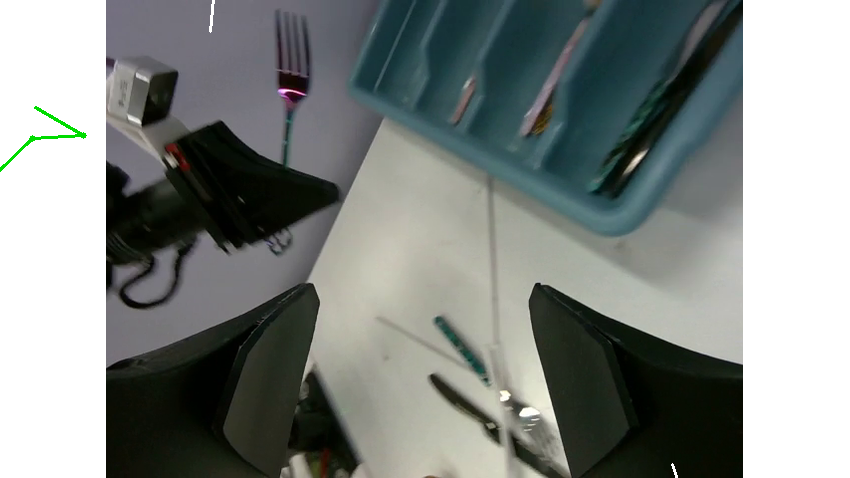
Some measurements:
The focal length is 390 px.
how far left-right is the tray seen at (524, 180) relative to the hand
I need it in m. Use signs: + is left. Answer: -0.091
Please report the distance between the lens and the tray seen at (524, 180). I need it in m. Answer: 0.350
